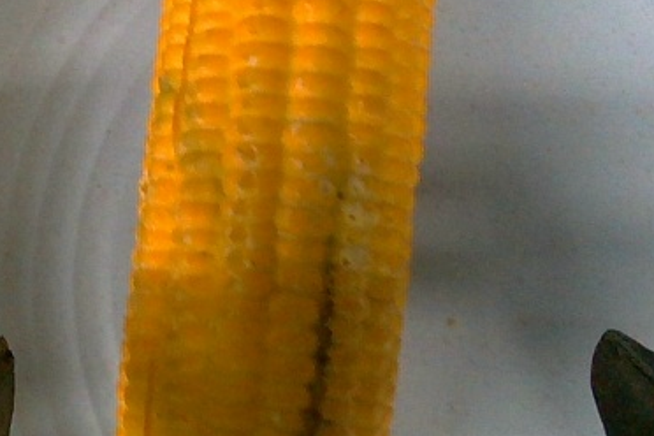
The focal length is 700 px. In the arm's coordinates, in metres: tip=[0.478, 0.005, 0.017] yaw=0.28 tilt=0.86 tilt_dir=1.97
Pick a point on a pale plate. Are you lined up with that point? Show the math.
Pale plate: pixel (561, 120)
Spot straight below the gripper: (298, 353)
Offset right in the image ≈ 0.054 m
Offset up in the image ≈ 0.051 m
Image right, in the arm's axes = (cos(yaw), sin(yaw)) = (cos(0.28), sin(0.28)) = (0.961, 0.276)
Image up, in the arm's axes = (-sin(yaw), cos(yaw)) = (-0.276, 0.961)
Move = offset right × image right + offset up × image up = 0.054 × (0.961, 0.276) + 0.051 × (-0.276, 0.961) = (0.038, 0.064) m
New position = tip + move = (0.478, 0.005) + (0.038, 0.064) = (0.516, 0.069) m
Distance to move = √(0.038² + 0.064²) = 0.074 m
Lined up (within 0.02 m)? 0.074 ≥ 0.02, so no
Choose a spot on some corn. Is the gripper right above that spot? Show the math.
Corn: pixel (287, 222)
Spot straight below the gripper: (298, 353)
Offset right in the image ≈ 0.000 m
Offset up in the image ≈ 0.018 m
Image right, in the arm's axes = (cos(yaw), sin(yaw)) = (cos(0.28), sin(0.28)) = (0.961, 0.276)
Image up, in the arm's axes = (-sin(yaw), cos(yaw)) = (-0.276, 0.961)
Move = offset right × image right + offset up × image up = 0.000 × (0.961, 0.276) + 0.018 × (-0.276, 0.961) = (-0.005, 0.017) m
New position = tip + move = (0.478, 0.005) + (-0.005, 0.017) = (0.473, 0.022) m
Distance to move = √((-0.005)² + 0.017²) = 0.018 m
Lined up (within 0.02 m)? 0.018 < 0.02, so yes
